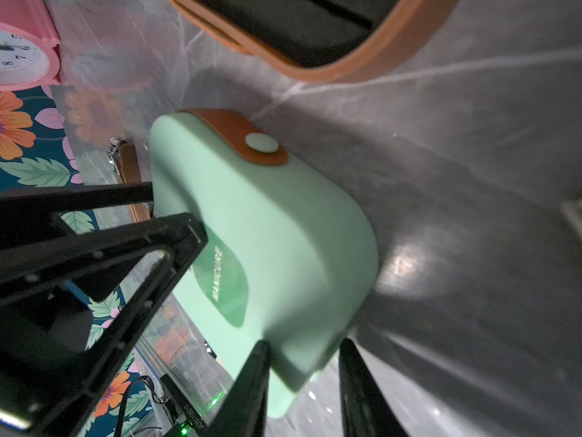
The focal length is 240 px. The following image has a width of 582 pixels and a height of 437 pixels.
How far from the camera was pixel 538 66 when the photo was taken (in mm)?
47

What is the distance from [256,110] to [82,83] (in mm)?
233

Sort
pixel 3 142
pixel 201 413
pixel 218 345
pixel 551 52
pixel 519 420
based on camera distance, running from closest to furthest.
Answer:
pixel 551 52
pixel 519 420
pixel 218 345
pixel 201 413
pixel 3 142

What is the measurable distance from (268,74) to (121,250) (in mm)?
80

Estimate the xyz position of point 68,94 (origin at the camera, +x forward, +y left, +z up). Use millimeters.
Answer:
(269, 247, 128)

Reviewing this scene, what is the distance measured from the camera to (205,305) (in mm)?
127

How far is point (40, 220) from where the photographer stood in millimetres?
115

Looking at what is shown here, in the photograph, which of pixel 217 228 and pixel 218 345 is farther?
pixel 218 345

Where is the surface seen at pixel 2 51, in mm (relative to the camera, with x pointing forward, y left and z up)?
(239, 286, 153)

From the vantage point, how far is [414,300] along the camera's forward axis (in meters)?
0.077

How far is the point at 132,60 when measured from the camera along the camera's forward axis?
0.148m

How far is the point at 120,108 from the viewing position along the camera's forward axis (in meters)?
0.181

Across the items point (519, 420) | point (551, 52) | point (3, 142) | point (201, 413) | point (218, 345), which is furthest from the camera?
point (3, 142)

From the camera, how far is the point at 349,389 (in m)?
0.073

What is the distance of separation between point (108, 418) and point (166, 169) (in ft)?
2.294

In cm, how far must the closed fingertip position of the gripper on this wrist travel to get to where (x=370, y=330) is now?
3.1

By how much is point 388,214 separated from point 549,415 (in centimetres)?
6.1

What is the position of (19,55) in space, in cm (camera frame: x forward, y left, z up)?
(24.9, 27.9, 15.6)

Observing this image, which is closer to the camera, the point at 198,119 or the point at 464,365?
the point at 464,365

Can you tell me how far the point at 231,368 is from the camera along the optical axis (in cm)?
12.6

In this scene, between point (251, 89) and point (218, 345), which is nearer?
point (251, 89)

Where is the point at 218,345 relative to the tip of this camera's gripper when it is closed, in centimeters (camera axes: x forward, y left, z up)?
(3.4, 3.9, -1.3)

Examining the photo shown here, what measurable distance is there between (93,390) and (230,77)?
4.64 inches

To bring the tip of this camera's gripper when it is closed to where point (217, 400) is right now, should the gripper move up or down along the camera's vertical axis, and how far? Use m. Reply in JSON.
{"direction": "down", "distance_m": 0.117}

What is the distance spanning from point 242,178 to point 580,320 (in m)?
0.089

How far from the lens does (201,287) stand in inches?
4.88

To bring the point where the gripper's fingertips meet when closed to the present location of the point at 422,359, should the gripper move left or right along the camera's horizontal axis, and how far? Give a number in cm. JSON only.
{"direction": "right", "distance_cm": 4.3}
